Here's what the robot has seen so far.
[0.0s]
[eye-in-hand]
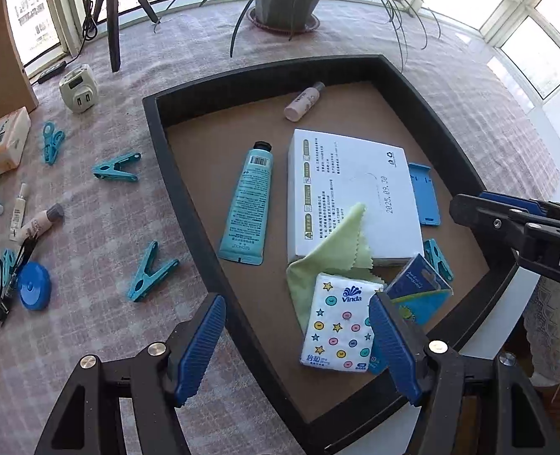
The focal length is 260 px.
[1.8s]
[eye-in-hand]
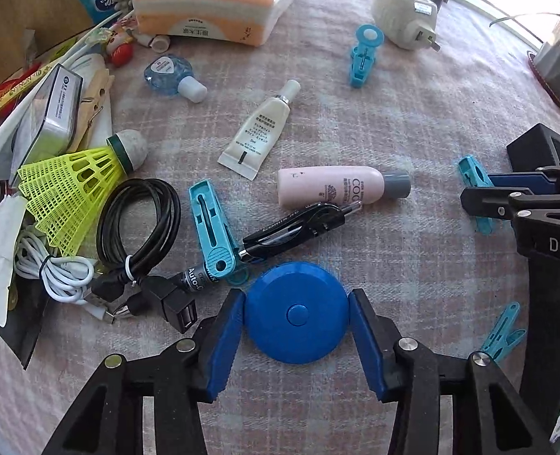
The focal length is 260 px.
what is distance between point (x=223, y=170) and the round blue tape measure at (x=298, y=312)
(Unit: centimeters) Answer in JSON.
{"result_cm": 8.3}
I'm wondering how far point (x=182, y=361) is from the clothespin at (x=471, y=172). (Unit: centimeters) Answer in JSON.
{"result_cm": 18.0}
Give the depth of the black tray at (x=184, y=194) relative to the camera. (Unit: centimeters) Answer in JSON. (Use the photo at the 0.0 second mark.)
{"result_cm": 17.4}
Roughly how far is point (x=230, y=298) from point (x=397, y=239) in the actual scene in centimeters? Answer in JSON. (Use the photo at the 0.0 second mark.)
{"result_cm": 14.0}
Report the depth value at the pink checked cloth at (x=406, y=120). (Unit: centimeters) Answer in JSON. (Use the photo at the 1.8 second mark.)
{"result_cm": 14.5}
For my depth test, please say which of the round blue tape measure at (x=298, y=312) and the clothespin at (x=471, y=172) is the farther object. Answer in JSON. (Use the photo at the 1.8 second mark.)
{"result": "clothespin"}
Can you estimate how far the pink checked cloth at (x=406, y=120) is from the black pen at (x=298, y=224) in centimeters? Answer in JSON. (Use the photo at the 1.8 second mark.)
{"result_cm": 10.8}
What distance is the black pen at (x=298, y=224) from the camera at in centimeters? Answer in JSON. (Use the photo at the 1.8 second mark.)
{"result_cm": 11.3}
